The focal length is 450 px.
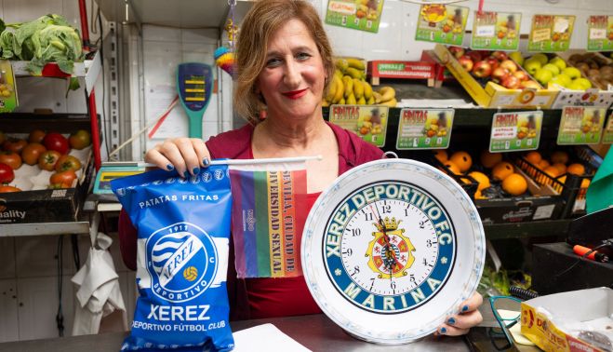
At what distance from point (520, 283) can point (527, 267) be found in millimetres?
414

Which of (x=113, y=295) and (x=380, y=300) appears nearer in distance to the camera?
(x=380, y=300)

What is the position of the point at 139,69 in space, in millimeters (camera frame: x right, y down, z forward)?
(-903, -574, 2445)

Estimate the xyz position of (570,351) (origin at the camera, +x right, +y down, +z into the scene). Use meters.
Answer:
(0.45, 0.30, 0.77)

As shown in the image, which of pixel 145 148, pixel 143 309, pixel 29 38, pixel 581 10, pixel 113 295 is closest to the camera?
pixel 143 309

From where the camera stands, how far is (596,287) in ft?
3.45

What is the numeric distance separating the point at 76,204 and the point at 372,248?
1439 millimetres

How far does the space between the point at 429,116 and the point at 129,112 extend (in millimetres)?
1596

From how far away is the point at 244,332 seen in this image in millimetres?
903

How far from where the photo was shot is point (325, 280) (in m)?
0.88

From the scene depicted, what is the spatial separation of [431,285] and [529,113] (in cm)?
182

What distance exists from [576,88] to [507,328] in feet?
7.29

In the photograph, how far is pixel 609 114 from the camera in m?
2.61

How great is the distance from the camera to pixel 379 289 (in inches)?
34.9

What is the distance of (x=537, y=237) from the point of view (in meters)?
3.08

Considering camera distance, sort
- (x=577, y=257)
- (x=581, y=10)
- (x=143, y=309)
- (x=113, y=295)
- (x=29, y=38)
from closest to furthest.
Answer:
1. (x=143, y=309)
2. (x=577, y=257)
3. (x=29, y=38)
4. (x=113, y=295)
5. (x=581, y=10)

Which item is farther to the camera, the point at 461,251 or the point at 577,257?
the point at 577,257

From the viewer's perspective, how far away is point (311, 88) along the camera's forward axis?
47.8 inches

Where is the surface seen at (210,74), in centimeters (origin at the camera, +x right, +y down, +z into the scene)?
(-53, -56, 249)

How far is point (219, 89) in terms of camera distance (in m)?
2.55

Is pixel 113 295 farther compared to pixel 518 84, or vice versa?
pixel 518 84

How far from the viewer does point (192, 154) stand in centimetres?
85

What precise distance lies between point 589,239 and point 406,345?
0.64 metres
